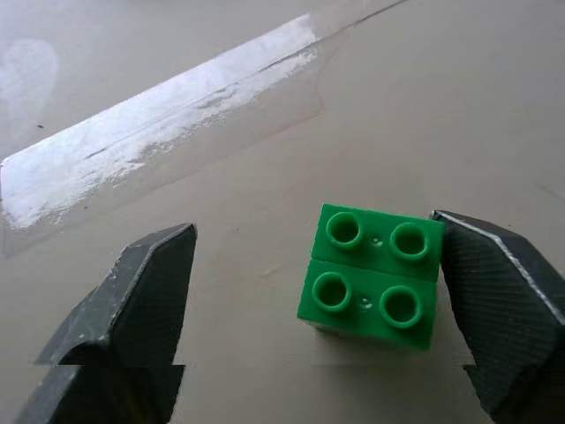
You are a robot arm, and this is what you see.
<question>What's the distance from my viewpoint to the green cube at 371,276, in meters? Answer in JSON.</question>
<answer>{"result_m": 0.088}</answer>
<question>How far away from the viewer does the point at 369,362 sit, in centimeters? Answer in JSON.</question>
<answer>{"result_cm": 9.9}</answer>
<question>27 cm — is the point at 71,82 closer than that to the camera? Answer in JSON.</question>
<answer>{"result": true}</answer>
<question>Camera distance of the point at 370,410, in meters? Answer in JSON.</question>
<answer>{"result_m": 0.095}</answer>
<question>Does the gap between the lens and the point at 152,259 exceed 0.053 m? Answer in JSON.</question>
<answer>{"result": true}</answer>
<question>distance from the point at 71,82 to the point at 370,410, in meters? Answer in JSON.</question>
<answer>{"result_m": 0.188}</answer>
